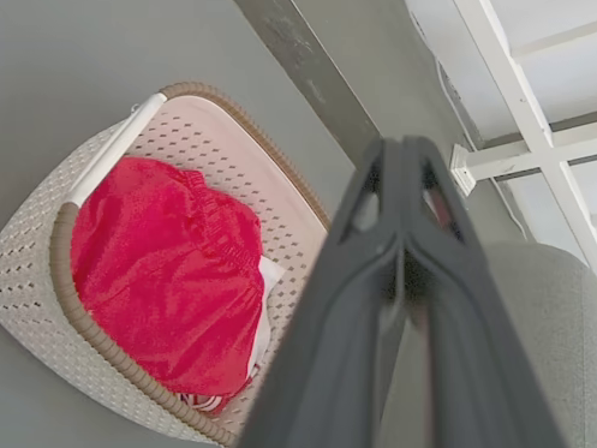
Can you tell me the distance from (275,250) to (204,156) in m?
0.13

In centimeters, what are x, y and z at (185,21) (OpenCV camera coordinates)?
(-13.3, -23.8, 68.1)

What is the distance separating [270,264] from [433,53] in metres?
0.64

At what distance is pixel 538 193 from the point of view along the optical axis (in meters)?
1.27

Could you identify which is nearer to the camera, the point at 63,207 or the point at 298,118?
the point at 63,207

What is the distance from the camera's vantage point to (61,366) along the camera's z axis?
18.91 inches

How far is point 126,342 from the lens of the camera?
1.637 feet

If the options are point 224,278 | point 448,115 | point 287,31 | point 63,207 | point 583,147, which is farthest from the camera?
point 448,115

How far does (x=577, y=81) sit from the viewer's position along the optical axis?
3.104ft

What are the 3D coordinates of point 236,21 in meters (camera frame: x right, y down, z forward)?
(-0.082, -0.264, 0.748)

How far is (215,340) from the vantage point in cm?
53.8

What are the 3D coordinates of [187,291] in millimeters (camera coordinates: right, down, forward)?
(-91, 54, 527)

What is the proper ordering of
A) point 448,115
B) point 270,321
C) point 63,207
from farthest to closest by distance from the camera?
1. point 448,115
2. point 270,321
3. point 63,207

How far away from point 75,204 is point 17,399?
193 millimetres

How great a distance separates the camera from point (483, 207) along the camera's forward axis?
1.11 m

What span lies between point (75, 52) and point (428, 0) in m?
0.67

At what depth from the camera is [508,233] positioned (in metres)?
1.20

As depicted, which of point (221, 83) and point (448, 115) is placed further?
point (448, 115)

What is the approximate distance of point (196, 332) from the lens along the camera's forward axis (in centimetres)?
52.5

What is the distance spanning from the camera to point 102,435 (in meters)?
0.54

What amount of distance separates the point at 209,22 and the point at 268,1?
0.272 ft

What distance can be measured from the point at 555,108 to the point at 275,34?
55.2 centimetres
